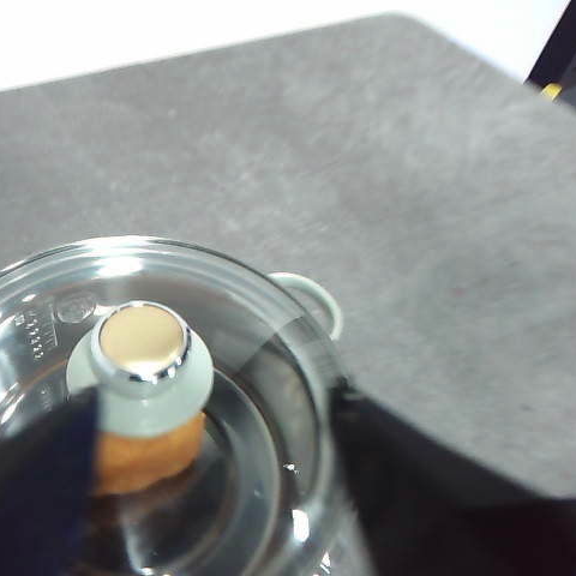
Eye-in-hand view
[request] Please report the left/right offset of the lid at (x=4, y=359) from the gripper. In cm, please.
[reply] Left by 12.5 cm.
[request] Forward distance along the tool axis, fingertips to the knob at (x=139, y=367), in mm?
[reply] 94 mm.
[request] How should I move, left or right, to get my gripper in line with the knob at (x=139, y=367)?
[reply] Left.
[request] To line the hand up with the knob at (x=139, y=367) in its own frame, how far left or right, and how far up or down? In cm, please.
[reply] Left by 3.3 cm, down by 4.3 cm.
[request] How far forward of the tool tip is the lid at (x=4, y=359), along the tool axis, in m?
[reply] 0.174 m.
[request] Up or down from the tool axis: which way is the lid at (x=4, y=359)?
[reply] Down.
